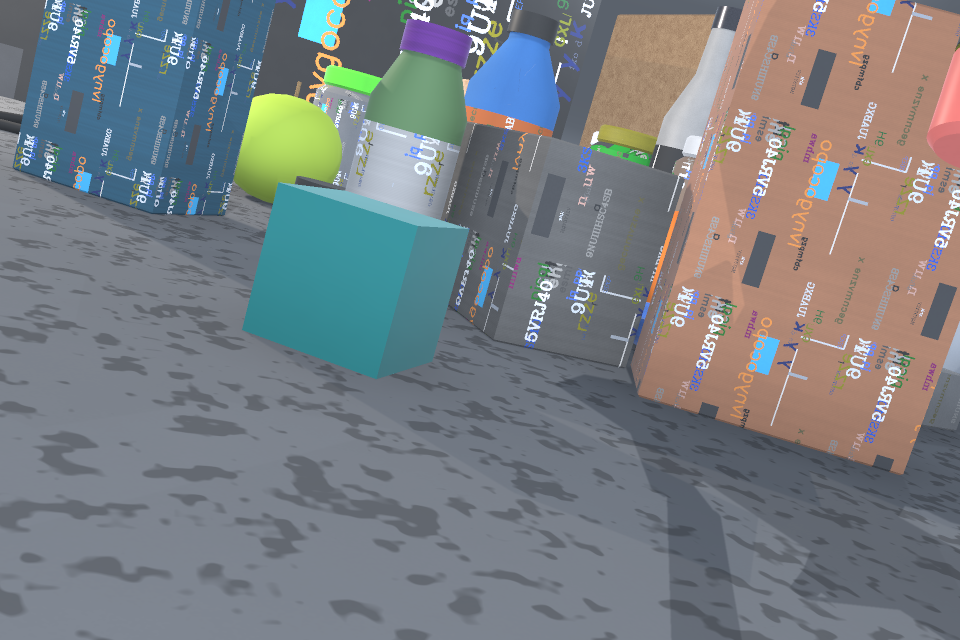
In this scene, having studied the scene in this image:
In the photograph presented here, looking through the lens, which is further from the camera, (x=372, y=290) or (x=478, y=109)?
(x=478, y=109)

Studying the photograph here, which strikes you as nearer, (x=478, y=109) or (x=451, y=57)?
(x=451, y=57)

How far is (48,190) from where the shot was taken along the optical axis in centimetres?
43.0

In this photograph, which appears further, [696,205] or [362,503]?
[696,205]

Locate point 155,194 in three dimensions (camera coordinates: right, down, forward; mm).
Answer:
(-149, -57, 445)

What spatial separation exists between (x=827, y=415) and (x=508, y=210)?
142 millimetres

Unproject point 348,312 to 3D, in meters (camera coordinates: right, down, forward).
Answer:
(-0.036, -0.002, 0.269)

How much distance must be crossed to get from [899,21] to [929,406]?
224mm

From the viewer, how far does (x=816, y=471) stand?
311 millimetres

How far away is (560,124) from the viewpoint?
3.917 feet

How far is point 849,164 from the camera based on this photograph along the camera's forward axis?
1.081ft

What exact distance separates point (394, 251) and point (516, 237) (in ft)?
0.384

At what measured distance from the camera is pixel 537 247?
37.1 centimetres

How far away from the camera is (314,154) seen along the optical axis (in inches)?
24.05

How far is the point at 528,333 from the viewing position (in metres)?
0.379

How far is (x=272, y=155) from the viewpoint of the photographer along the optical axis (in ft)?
1.974

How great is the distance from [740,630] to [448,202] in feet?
1.025
